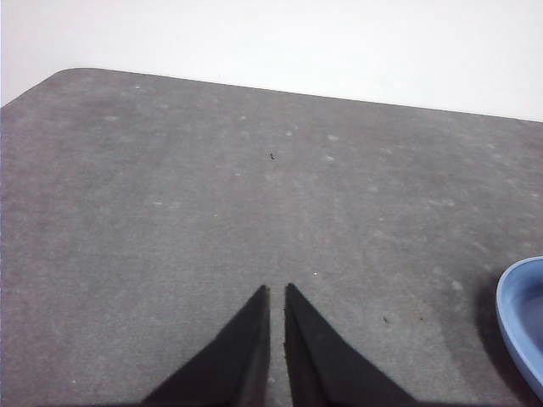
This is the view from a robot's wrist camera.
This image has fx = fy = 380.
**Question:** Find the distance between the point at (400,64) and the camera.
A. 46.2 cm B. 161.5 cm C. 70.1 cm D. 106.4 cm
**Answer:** C. 70.1 cm

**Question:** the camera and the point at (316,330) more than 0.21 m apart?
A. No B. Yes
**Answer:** A. No

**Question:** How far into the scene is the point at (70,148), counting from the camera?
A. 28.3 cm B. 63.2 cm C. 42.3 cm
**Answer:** C. 42.3 cm

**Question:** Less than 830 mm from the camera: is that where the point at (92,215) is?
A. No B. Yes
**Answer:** B. Yes

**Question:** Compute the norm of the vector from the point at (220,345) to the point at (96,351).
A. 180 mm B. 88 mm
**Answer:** A. 180 mm

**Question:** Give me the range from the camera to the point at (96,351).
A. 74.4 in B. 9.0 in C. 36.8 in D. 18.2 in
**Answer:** B. 9.0 in

